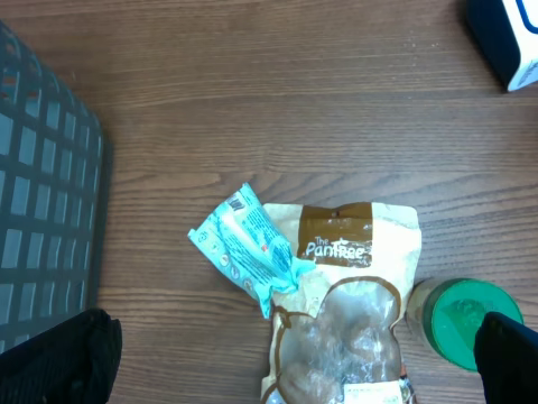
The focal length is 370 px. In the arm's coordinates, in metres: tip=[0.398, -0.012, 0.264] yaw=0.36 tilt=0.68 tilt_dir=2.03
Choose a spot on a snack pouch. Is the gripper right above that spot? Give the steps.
Snack pouch: pixel (335, 354)
Where the gripper would land: (306, 298)
Error right in the image ≈ 0.025 m
Error up in the image ≈ -0.046 m
Image right, in the arm's axes = (cos(yaw), sin(yaw)) = (cos(0.36), sin(0.36)) = (0.936, 0.352)
Image up, in the arm's axes = (-sin(yaw), cos(yaw)) = (-0.352, 0.936)
Move = error right × image right + error up × image up = 0.025 × (0.936, 0.352) + (-0.046) × (-0.352, 0.936) = (0.040, -0.034) m
New position = tip + move = (0.398, -0.012) + (0.040, -0.034) = (0.438, -0.046) m
Length of the move = √(0.040² + (-0.034)²) = 0.052 m
Lined up (within 0.02 m)? 0.052 ≥ 0.02, so no
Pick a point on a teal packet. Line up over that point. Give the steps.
Teal packet: pixel (238, 239)
Where the gripper would land: (306, 298)
Error right in the image ≈ -0.063 m
Error up in the image ≈ 0.051 m
Image right, in the arm's axes = (cos(yaw), sin(yaw)) = (cos(0.36), sin(0.36)) = (0.936, 0.352)
Image up, in the arm's axes = (-sin(yaw), cos(yaw)) = (-0.352, 0.936)
Move = error right × image right + error up × image up = -0.063 × (0.936, 0.352) + 0.051 × (-0.352, 0.936) = (-0.077, 0.026) m
New position = tip + move = (0.398, -0.012) + (-0.077, 0.026) = (0.321, 0.014) m
Length of the move = √((-0.077)² + 0.026²) = 0.081 m
Already lined up (within 0.02 m)? 0.081 ≥ 0.02, so no
